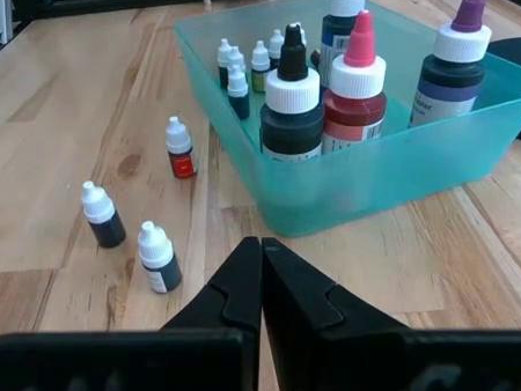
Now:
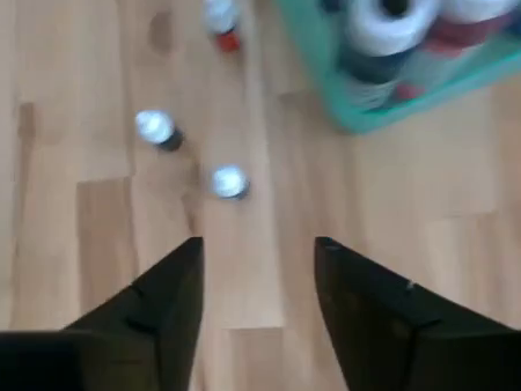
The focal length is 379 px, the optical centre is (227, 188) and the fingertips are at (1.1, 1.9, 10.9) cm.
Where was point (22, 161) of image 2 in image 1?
out of view
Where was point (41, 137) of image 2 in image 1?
out of view
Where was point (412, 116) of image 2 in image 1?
[343, 224]
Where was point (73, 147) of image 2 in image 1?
[13, 242]
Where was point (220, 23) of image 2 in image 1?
[175, 141]
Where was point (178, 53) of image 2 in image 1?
[140, 178]
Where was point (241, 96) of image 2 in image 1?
[187, 208]
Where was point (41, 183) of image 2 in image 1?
out of view
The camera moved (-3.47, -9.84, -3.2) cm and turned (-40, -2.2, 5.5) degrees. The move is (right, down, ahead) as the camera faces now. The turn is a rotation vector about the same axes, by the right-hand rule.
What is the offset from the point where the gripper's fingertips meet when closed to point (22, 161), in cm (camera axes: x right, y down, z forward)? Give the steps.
In image 1: out of view, so can't triangulate
Estimated depth ≈ 27.0 cm
Right of the camera ≈ -14.8 cm
Down from the camera ≈ -1.9 cm
From the fingertips = (right, down, depth) - fingertips = (-14.8, -1.9, 27.0) - (1.1, 1.9, 10.9) = (-15.9, -3.8, 16.1) cm
Is that point where the fingertips would close? no
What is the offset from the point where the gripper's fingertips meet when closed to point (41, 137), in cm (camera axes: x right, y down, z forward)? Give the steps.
In image 1: out of view, so can't triangulate
Estimated depth ≈ 27.0 cm
Right of the camera ≈ -13.4 cm
Down from the camera ≈ -3.7 cm
From the fingertips = (right, down, depth) - fingertips = (-13.4, -3.7, 27.0) - (1.1, 1.9, 10.9) = (-14.5, -5.6, 16.1) cm
Is that point where the fingertips would close? no
